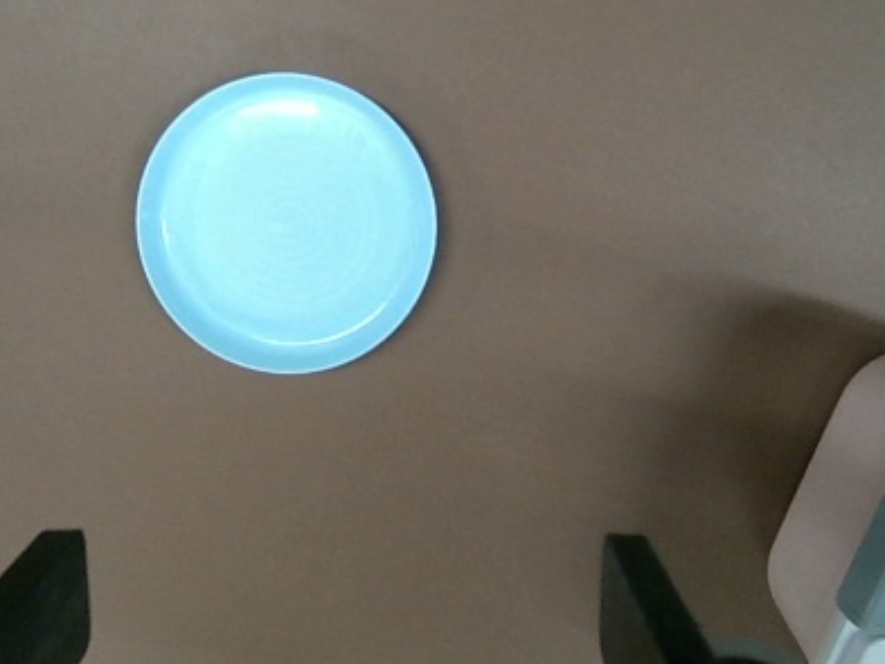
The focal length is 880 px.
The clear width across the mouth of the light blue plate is 171 mm.
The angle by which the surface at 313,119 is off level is 7 deg.
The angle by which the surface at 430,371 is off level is 0 deg.
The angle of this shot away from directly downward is 13 deg.
